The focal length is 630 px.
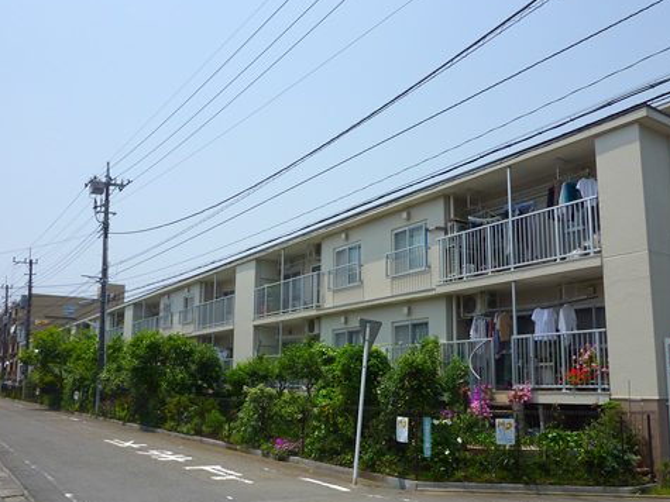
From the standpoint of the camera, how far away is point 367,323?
476 inches

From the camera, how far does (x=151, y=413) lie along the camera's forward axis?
22816 millimetres

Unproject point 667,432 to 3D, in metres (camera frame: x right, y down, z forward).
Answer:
(5.81, 3.16, 10.84)

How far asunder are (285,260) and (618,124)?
15709 mm

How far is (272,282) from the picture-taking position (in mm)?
25961

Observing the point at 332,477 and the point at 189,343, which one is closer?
the point at 332,477

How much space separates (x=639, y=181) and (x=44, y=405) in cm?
4122

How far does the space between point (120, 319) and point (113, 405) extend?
22.1m

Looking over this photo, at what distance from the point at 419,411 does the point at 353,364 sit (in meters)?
2.33

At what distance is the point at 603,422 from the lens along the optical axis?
35.8 ft

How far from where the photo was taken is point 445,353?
1554 centimetres

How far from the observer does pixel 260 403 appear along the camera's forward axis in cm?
1595

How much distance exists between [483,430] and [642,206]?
523cm

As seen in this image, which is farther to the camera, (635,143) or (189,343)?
(189,343)

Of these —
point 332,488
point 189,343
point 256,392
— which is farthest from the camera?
point 189,343

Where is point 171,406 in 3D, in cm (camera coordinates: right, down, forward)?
(-551, 525, 2120)

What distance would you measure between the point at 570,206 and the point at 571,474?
18.7 feet

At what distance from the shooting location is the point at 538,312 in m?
14.0

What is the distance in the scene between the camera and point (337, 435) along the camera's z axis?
13221 mm

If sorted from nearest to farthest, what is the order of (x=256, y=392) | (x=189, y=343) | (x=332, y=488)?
(x=332, y=488) < (x=256, y=392) < (x=189, y=343)

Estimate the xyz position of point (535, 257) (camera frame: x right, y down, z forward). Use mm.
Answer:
(4426, 144, 13927)

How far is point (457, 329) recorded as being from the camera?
16.2 meters
